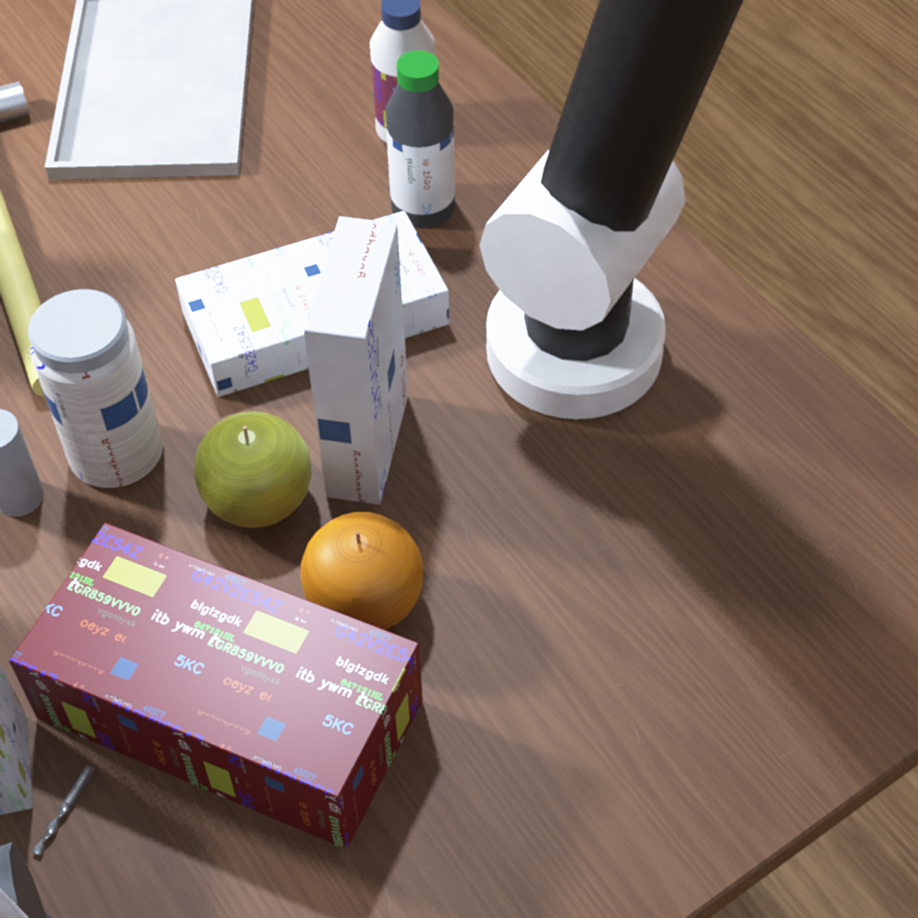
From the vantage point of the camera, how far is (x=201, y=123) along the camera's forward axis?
1.292 meters

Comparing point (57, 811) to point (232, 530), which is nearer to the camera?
point (57, 811)

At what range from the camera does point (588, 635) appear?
1.006m

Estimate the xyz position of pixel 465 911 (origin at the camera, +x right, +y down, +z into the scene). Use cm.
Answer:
(0.4, 25.7, 90.0)

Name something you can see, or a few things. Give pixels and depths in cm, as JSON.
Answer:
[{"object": "bottle", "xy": [420, 142], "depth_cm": 115.2}]

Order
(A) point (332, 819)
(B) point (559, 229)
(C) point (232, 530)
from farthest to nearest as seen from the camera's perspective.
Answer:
(C) point (232, 530) > (B) point (559, 229) > (A) point (332, 819)

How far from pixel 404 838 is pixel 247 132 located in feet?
2.049

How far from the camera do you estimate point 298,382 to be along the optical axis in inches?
44.59

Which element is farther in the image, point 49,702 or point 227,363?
point 227,363

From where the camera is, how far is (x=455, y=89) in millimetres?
1318

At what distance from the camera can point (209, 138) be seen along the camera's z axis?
128.2 centimetres

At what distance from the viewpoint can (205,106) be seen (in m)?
1.304

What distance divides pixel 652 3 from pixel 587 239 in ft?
0.589

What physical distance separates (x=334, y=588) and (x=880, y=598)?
353mm

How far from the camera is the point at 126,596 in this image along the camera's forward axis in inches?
37.09

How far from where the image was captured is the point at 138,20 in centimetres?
137.2

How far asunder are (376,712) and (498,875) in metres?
0.120

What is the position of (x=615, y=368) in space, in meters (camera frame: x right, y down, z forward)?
(0.108, -0.062, 1.091)
